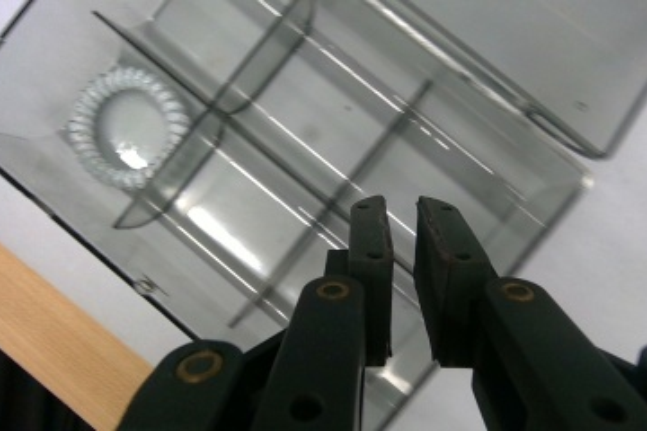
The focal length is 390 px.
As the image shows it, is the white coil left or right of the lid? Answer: left
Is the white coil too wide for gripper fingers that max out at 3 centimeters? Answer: Yes
